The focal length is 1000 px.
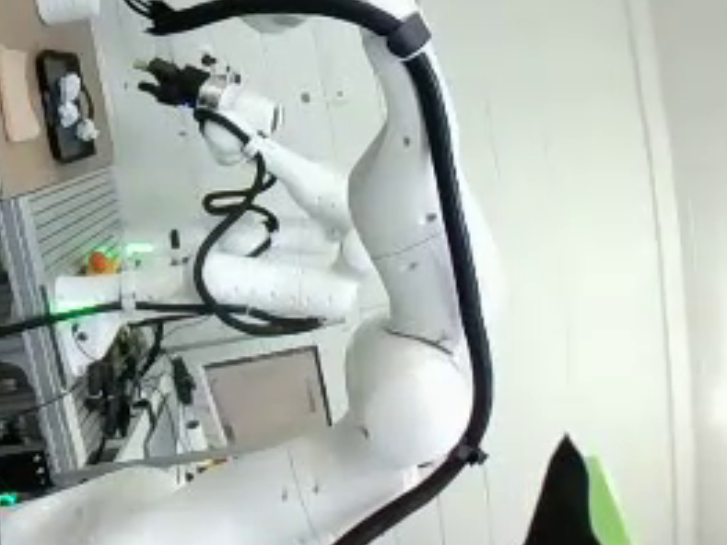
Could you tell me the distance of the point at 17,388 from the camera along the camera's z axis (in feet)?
6.565

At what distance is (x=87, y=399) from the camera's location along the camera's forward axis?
210.4cm

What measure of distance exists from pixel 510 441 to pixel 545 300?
489mm

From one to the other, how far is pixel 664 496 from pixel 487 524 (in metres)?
0.625

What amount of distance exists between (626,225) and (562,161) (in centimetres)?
29.5

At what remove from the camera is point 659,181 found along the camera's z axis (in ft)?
10.443

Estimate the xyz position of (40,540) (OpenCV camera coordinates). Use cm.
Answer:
(-31.7, 27.4, 94.7)

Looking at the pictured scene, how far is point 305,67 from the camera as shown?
3220 mm

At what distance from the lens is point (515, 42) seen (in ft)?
10.289

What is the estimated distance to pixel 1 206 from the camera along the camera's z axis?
194.0 cm

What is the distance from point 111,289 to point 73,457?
377mm

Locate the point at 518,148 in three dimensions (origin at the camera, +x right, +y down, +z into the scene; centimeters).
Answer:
(50.3, -39.2, 318.7)

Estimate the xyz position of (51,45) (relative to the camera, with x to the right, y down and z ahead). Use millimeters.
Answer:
(-772, -568, 2373)

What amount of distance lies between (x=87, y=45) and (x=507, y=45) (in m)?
1.328

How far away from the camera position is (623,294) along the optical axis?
3.241 metres

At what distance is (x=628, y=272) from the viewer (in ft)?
10.586

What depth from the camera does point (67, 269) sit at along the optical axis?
7.264ft
